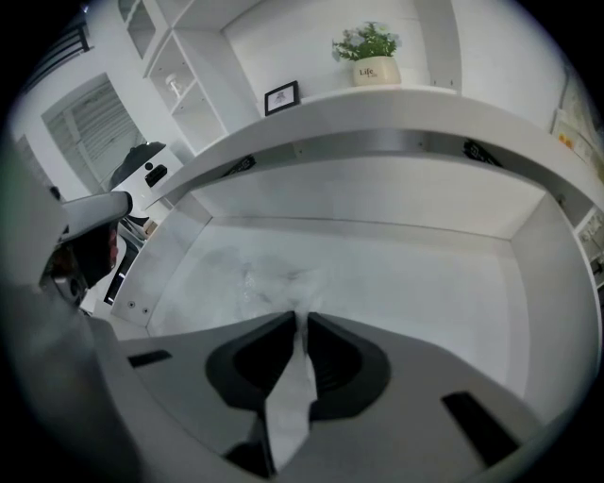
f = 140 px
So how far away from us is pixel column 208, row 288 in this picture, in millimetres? 174 mm
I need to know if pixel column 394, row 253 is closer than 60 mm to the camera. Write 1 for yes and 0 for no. 0
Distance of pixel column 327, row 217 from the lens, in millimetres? 174 mm
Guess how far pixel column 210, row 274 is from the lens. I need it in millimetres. 188 mm
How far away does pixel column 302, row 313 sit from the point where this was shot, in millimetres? 107 mm
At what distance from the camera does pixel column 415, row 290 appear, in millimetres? 100 mm
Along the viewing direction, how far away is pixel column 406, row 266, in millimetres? 114 mm
